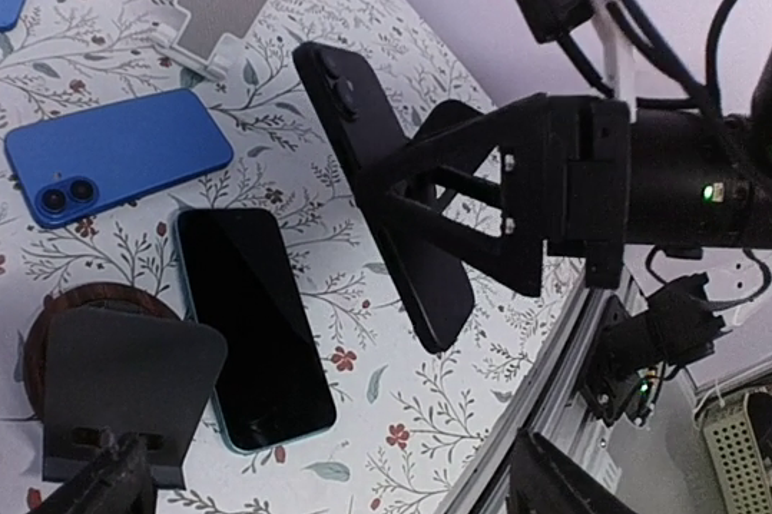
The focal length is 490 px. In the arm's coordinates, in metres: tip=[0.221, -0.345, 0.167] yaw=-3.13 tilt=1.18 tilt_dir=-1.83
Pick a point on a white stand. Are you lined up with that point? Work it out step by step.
White stand: pixel (221, 10)
Where the gripper would land if lowered straight down: (152, 492)
Offset right in the image ≈ -0.031 m (measured parallel to the ground, though from here the point appears right of the landing spot)
Offset up in the image ≈ 0.312 m
Image right, in the arm's axes = (cos(yaw), sin(yaw)) = (cos(-3.13), sin(-3.13)) = (-1.000, -0.012)
Image up, in the arm's axes = (-sin(yaw), cos(yaw)) = (0.012, -1.000)
Move = offset right × image right + offset up × image up = -0.031 × (-1.000, -0.012) + 0.312 × (0.012, -1.000) = (0.035, -0.312) m
Goal = tip + move = (0.221, -0.345) + (0.035, -0.312) = (0.256, -0.657) m
Length of the move = √(0.035² + (-0.312)²) = 0.314 m
Lined up (within 0.02 m)? 0.314 ≥ 0.02, so no
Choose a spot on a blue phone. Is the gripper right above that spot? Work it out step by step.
Blue phone: pixel (119, 151)
Where the gripper would land if lowered straight down: (152, 492)
Offset right in the image ≈ -0.060 m
Offset up in the image ≈ 0.189 m
Image right, in the arm's axes = (cos(yaw), sin(yaw)) = (cos(-3.13), sin(-3.13)) = (-1.000, -0.012)
Image up, in the arm's axes = (-sin(yaw), cos(yaw)) = (0.012, -1.000)
Move = offset right × image right + offset up × image up = -0.060 × (-1.000, -0.012) + 0.189 × (0.012, -1.000) = (0.062, -0.188) m
Goal = tip + move = (0.221, -0.345) + (0.062, -0.188) = (0.283, -0.533) m
Length of the move = √(0.062² + (-0.188)²) = 0.198 m
Lined up (within 0.02 m)? 0.198 ≥ 0.02, so no
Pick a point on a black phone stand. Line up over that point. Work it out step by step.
Black phone stand: pixel (128, 382)
Where the gripper would land if lowered straight down: (152, 492)
Offset right in the image ≈ -0.029 m
Offset up in the image ≈ 0.037 m
Image right, in the arm's axes = (cos(yaw), sin(yaw)) = (cos(-3.13), sin(-3.13)) = (-1.000, -0.012)
Image up, in the arm's axes = (-sin(yaw), cos(yaw)) = (0.012, -1.000)
Move = offset right × image right + offset up × image up = -0.029 × (-1.000, -0.012) + 0.037 × (0.012, -1.000) = (0.029, -0.037) m
Goal = tip + move = (0.221, -0.345) + (0.029, -0.037) = (0.250, -0.382) m
Length of the move = √(0.029² + (-0.037)²) = 0.047 m
Lined up to begin with (within 0.02 m)? 0.047 ≥ 0.02, so no
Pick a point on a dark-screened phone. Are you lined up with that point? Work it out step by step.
Dark-screened phone: pixel (251, 322)
Where the gripper would land if lowered straight down: (152, 492)
Offset right in the image ≈ 0.040 m
Offset up in the image ≈ 0.102 m
Image right, in the arm's axes = (cos(yaw), sin(yaw)) = (cos(-3.13), sin(-3.13)) = (-1.000, -0.012)
Image up, in the arm's axes = (-sin(yaw), cos(yaw)) = (0.012, -1.000)
Move = offset right × image right + offset up × image up = 0.040 × (-1.000, -0.012) + 0.102 × (0.012, -1.000) = (-0.039, -0.102) m
Goal = tip + move = (0.221, -0.345) + (-0.039, -0.102) = (0.182, -0.447) m
Length of the move = √((-0.039)² + (-0.102)²) = 0.109 m
Lined up (within 0.02 m)? 0.109 ≥ 0.02, so no
